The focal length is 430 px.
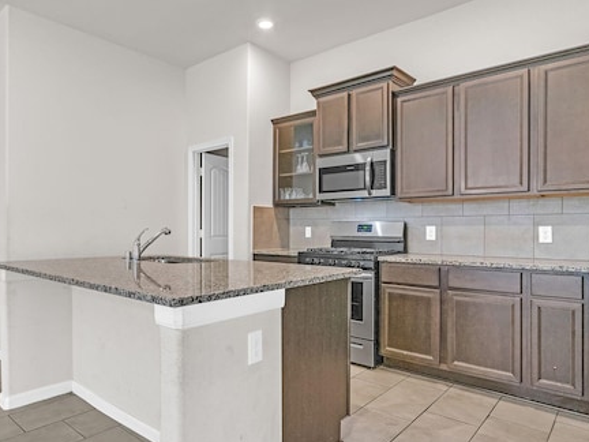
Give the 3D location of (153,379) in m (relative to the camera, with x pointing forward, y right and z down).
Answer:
(2.28, -0.78, 0.87)

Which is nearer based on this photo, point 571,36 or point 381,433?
point 381,433

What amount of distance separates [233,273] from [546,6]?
3137 mm

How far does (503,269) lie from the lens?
3.02 meters

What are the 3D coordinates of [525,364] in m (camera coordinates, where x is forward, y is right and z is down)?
(2.95, 1.46, 0.93)

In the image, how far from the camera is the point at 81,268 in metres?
2.27

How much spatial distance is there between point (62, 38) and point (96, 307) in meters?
2.44

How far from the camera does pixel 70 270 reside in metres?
2.12

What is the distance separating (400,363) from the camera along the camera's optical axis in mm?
3535

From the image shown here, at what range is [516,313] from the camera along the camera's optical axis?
2.97m

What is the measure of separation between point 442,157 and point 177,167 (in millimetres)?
2667

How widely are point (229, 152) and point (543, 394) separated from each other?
327 centimetres

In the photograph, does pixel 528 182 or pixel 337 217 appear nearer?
pixel 528 182

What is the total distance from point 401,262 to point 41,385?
8.96 feet

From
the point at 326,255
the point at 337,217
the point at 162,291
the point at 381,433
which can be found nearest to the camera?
the point at 162,291

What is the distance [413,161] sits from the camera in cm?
368

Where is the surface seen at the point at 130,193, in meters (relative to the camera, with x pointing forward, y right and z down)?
(4.11, -1.63, -0.28)

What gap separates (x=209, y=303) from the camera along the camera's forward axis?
1.48 metres

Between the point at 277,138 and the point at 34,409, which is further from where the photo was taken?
the point at 277,138

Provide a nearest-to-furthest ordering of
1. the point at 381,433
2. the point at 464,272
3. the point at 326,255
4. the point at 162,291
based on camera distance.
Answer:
the point at 162,291
the point at 381,433
the point at 464,272
the point at 326,255

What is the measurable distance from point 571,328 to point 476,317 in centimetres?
53

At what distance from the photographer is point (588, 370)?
108 inches

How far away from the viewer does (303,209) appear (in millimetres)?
4776
